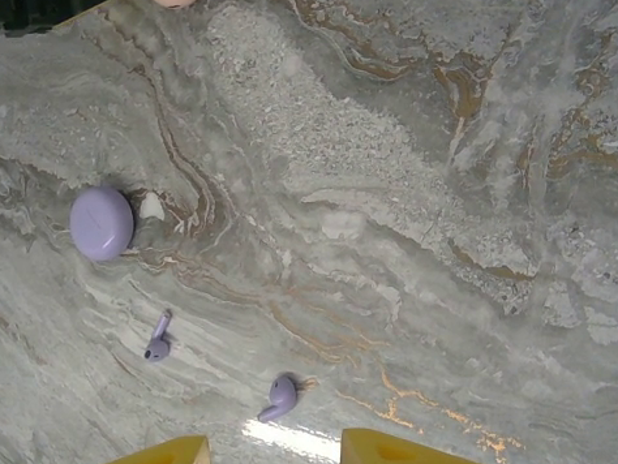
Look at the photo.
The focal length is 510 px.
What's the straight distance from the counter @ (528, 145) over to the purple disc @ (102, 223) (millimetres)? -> About 247 mm.
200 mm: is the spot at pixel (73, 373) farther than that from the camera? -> Yes.
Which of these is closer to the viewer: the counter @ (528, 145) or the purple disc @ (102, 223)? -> The counter.
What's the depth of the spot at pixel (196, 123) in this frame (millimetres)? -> About 311 mm.
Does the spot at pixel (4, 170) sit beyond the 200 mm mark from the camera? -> Yes.
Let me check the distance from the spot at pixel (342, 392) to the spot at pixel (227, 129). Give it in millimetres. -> About 163 mm.
